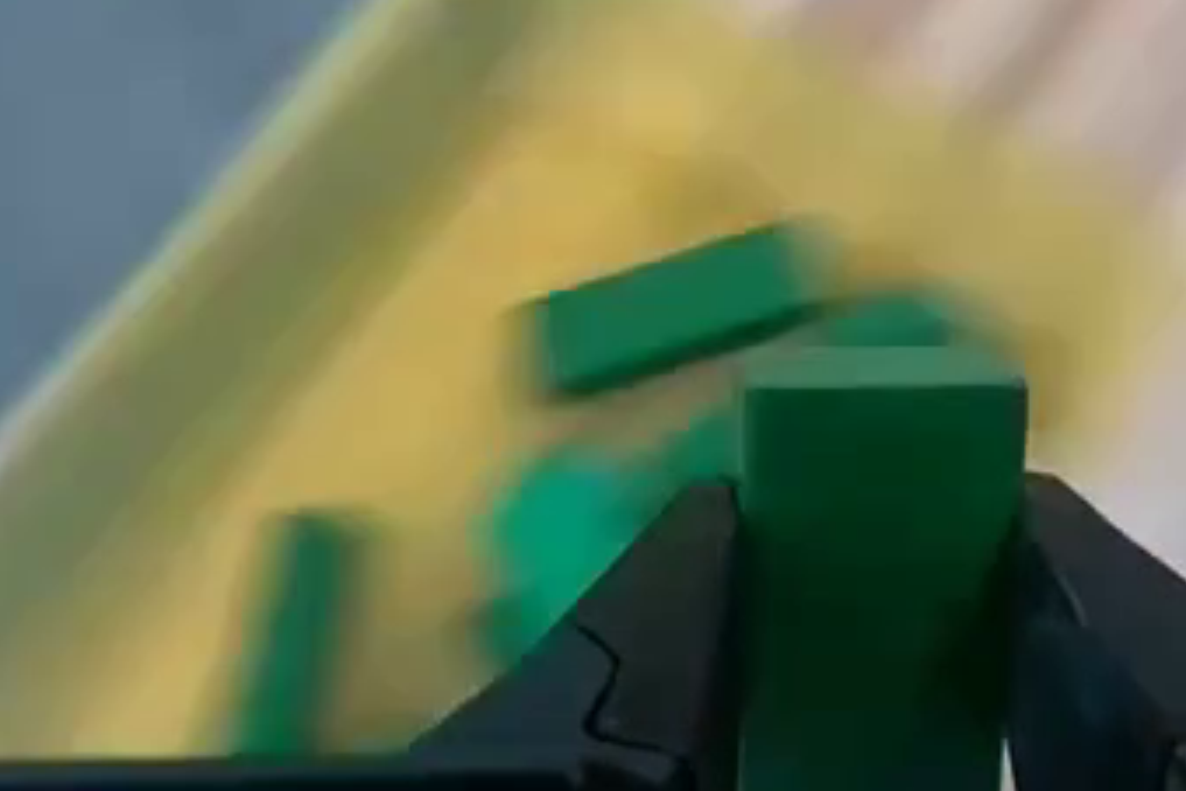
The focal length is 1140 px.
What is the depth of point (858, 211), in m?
0.308
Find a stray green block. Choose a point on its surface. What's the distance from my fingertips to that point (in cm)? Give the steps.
Where the fingertips would meet: at (858, 540), depth: about 11.0 cm
Stray green block: at (299, 642), depth: about 26.1 cm
Ahead = object depth - fingertip depth = 26.1 - 11.0 = 15.1 cm
Right of the fingertips: about -11.5 cm
Down from the fingertips: about 5.0 cm
Total distance = sqrt(ahead^2 + right^2 + down^2) = sqrt(15.1^2 + (-11.5)^2 + 5.0^2) = 19.6 cm
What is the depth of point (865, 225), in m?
0.305
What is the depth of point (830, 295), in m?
0.294
